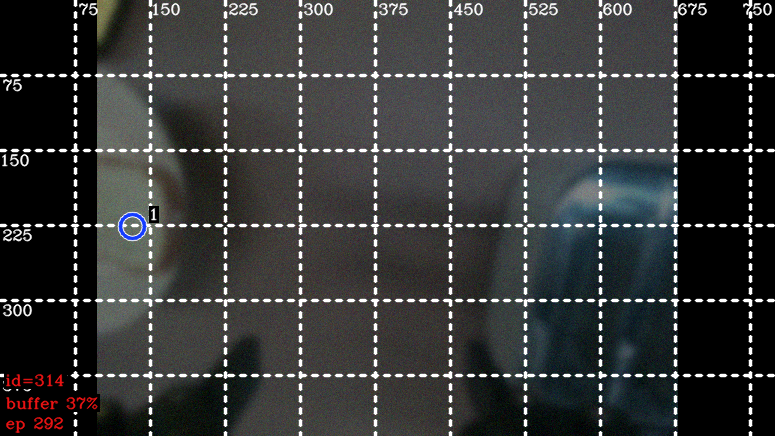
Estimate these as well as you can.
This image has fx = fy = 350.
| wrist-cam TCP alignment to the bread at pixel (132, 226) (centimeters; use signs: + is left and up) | 25.8, 2.8 |
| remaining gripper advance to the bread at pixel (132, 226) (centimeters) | 21.0 |
